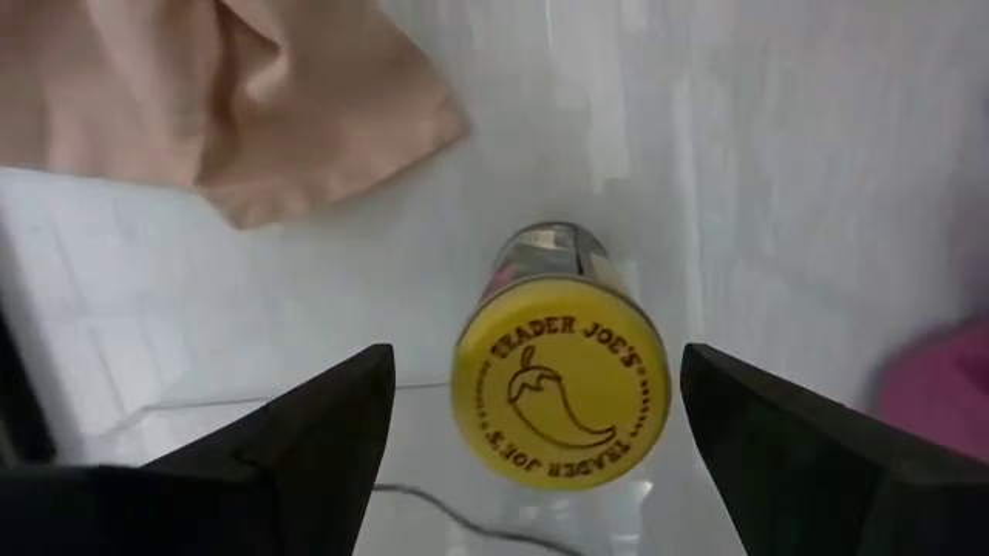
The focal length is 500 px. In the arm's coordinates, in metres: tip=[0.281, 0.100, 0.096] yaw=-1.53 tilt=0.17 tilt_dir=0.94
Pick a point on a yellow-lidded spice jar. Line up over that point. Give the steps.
Yellow-lidded spice jar: at (564, 385)
Where the gripper would land: (544, 366)
Error right in the picture ≈ 0.005 m
Error up in the picture ≈ -0.005 m
Picture right, in the arm's axes = (cos(yaw), sin(yaw)) = (cos(-1.53), sin(-1.53)) = (0.041, -0.999)
Picture up, in the arm's axes = (-sin(yaw), cos(yaw)) = (0.999, 0.041)
Move = error right × picture right + error up × picture up = 0.005 × (0.041, -0.999) + (-0.005) × (0.999, 0.041) = (-0.005, -0.005) m
New position = tip + move = (0.281, 0.100) + (-0.005, -0.005) = (0.276, 0.095) m
Distance to move = √((-0.005)² + (-0.005)²) = 0.007 m
Lined up before moving (within 0.02 m)? 0.007 < 0.02, so yes
